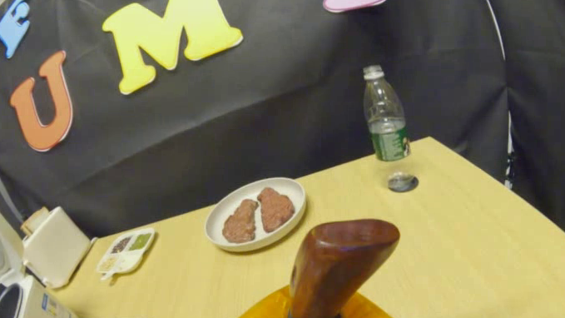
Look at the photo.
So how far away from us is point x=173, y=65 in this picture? I'd say 61 centimetres.
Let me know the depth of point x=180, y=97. Around 63 centimetres.
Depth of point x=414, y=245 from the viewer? Roughly 29 centimetres.
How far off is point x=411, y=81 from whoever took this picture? 63 centimetres.
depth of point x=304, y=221 Somewhere near 43 centimetres.
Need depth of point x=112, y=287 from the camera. I'd estimate 40 centimetres.
